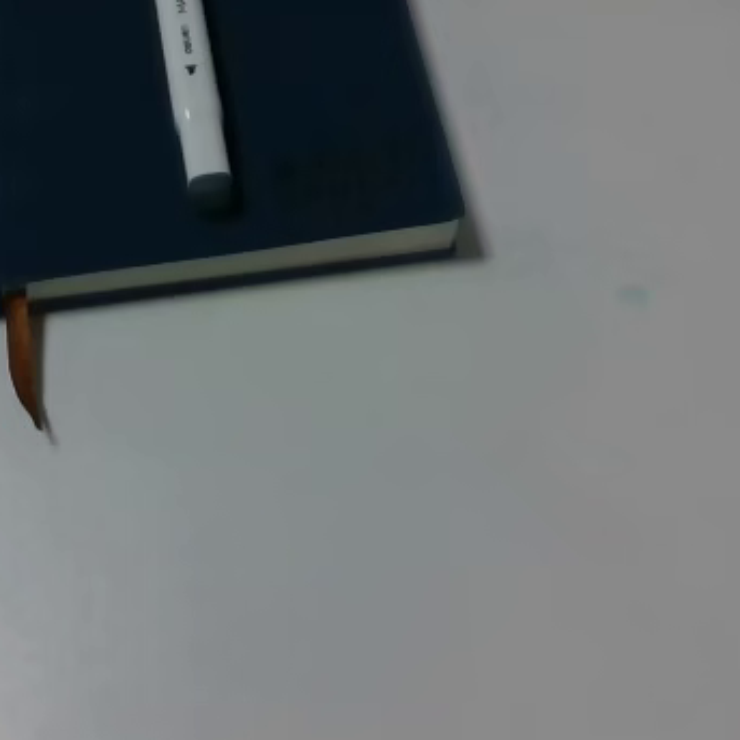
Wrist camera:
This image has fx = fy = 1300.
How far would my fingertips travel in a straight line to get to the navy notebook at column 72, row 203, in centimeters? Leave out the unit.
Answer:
28.7
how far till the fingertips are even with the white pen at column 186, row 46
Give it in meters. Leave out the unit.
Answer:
0.309
